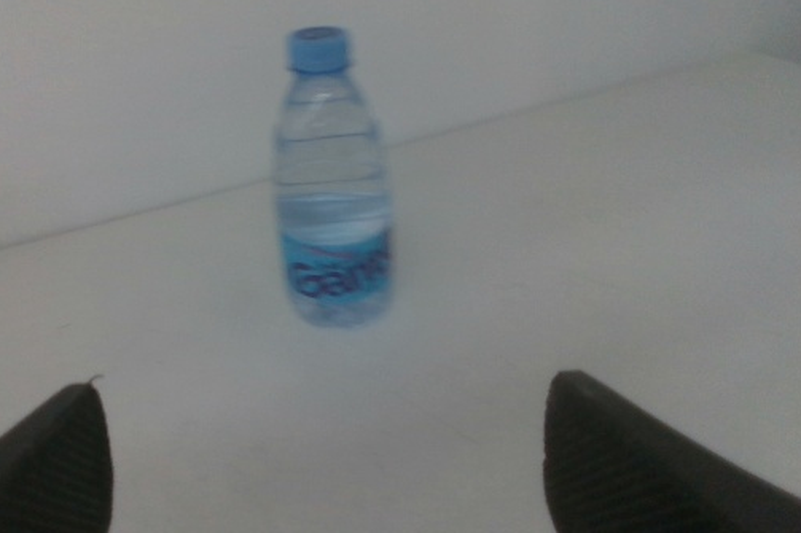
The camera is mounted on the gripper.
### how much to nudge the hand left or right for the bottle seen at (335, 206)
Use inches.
right: 0.5 in

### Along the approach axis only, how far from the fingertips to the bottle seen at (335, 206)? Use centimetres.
25.5 cm

